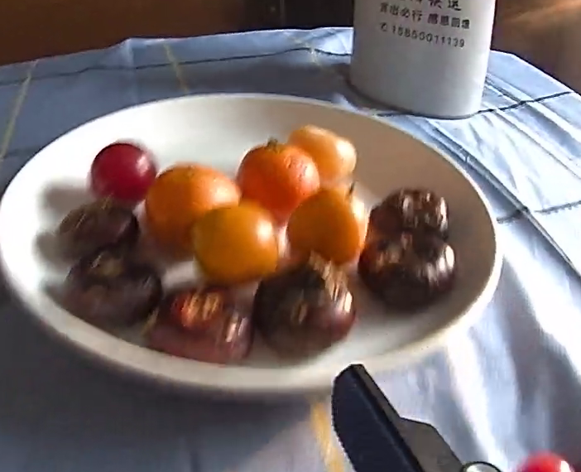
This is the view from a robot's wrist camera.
Can you see whether the point at (12, 233) or the point at (111, 18) is farther from the camera? Reply in plain English. -> Given the point at (12, 233) and the point at (111, 18), the farther one from the lens is the point at (111, 18).
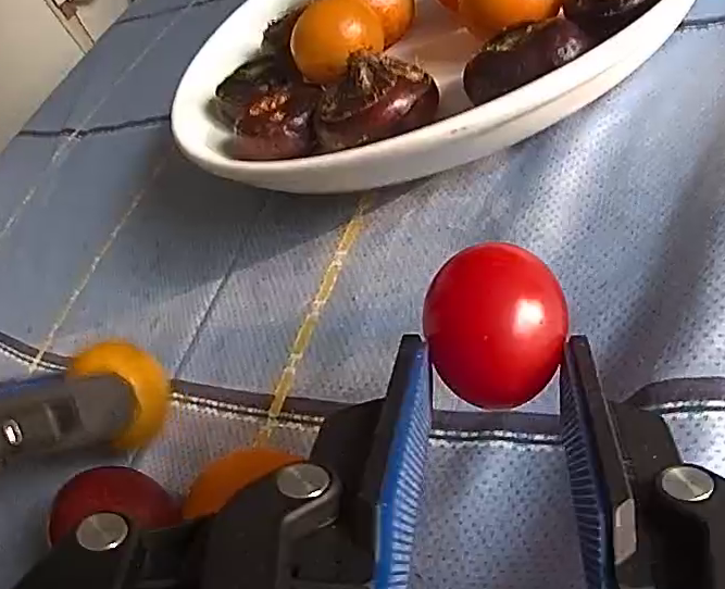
Can you see whether the point at (509, 30) or the point at (23, 42) is farther from the camera? Reply in plain English. -> Given the point at (509, 30) and the point at (23, 42), the farther one from the lens is the point at (23, 42).
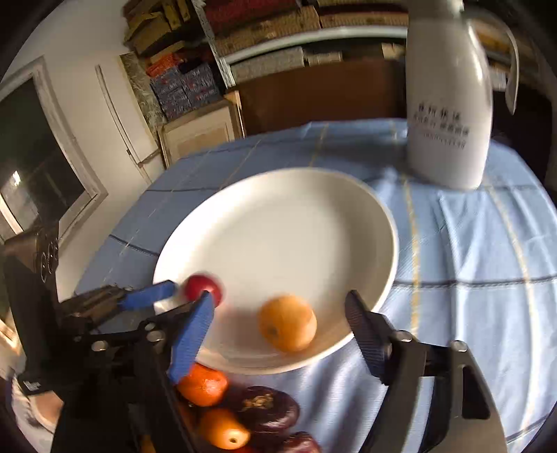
Can you see whether the point at (274, 111) or the point at (194, 236) is farther from the camera? Reply in plain English. -> Given the point at (274, 111) and the point at (194, 236), the farther one from the lens is the point at (274, 111).
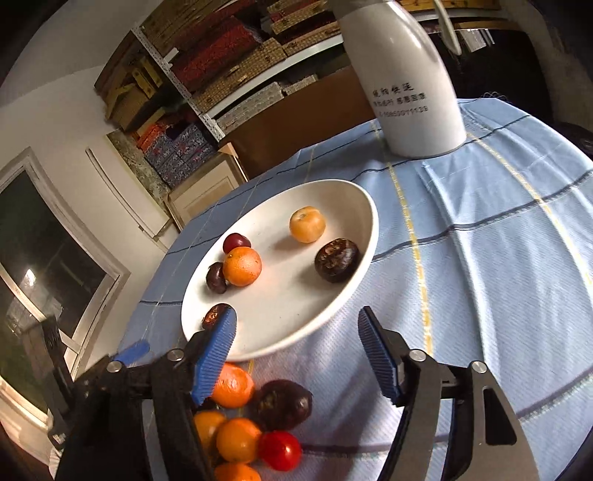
Can you see whether the point at (307, 140) or the point at (356, 211) is farther from the camera? Reply in plain English. -> Given the point at (307, 140) and the point at (356, 211), the farther one from the lens is the point at (307, 140).
